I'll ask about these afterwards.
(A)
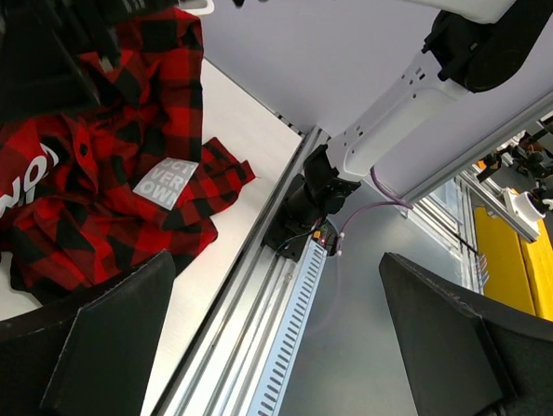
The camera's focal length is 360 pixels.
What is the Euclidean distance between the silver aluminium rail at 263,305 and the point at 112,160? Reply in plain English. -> The silver aluminium rail at 263,305 and the point at 112,160 sit about 0.280 m from each other.
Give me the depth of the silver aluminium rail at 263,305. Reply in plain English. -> The estimated depth of the silver aluminium rail at 263,305 from the camera is 0.523 m.
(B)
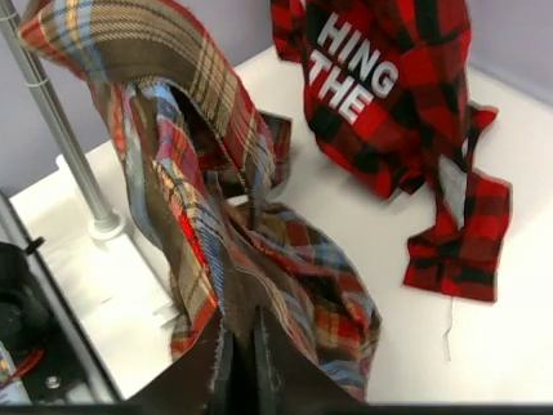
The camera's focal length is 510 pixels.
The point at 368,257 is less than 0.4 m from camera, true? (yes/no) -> No.
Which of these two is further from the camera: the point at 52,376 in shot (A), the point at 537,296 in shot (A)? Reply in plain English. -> Comparing how far the point at 52,376 in shot (A) and the point at 537,296 in shot (A) are from the camera, the farther is the point at 537,296 in shot (A).
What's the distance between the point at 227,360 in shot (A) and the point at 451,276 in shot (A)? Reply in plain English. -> The straight-line distance between the point at 227,360 in shot (A) and the point at 451,276 in shot (A) is 0.636 m.
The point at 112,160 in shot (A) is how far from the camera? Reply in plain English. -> From the lens, the point at 112,160 in shot (A) is about 0.416 m away.
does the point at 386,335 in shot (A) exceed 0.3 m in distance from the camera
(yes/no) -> Yes.
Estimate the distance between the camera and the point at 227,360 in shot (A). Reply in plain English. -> From where the picture was taken, the point at 227,360 in shot (A) is about 0.448 m away.
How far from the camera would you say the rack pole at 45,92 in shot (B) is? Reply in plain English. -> The z-distance from the camera to the rack pole at 45,92 in shot (B) is 0.518 m.
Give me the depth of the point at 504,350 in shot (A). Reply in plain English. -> The point at 504,350 in shot (A) is at a depth of 0.067 m.
